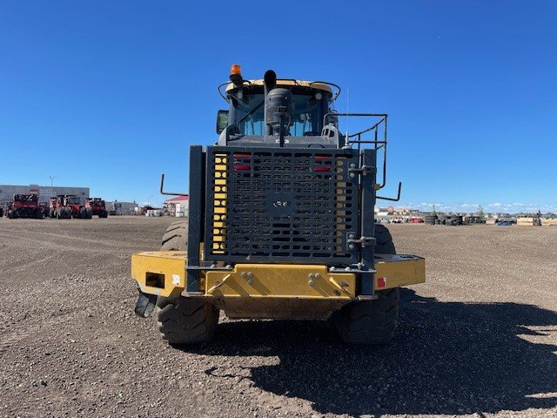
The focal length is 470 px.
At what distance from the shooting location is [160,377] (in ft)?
13.7

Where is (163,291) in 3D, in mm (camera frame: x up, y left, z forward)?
(-710, 995, 4078)

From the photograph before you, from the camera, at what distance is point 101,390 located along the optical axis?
3877 mm

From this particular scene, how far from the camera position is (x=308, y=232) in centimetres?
387

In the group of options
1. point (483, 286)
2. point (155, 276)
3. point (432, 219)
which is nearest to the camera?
point (155, 276)

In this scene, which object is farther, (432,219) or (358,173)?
(432,219)

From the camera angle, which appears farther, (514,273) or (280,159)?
(514,273)

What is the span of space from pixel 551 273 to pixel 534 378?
27.0 ft

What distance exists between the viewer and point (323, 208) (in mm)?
3873

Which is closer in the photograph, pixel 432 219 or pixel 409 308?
pixel 409 308

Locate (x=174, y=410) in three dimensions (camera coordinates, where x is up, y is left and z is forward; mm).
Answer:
(-1522, 786, 3570)

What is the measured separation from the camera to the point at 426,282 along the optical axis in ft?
31.6

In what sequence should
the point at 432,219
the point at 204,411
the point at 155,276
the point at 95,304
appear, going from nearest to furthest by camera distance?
the point at 204,411 → the point at 155,276 → the point at 95,304 → the point at 432,219

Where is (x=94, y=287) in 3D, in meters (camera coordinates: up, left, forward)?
(-1.35, 3.15, 8.08)

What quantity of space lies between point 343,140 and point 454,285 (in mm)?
5839

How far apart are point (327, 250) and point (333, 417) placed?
4.15ft

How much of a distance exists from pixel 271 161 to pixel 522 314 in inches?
198

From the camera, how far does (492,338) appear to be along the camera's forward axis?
556 cm

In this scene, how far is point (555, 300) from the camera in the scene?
8.00 metres

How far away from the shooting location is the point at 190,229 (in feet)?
12.7

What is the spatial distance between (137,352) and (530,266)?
1168cm

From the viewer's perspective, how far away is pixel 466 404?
3734 millimetres

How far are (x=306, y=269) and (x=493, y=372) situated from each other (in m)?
2.19
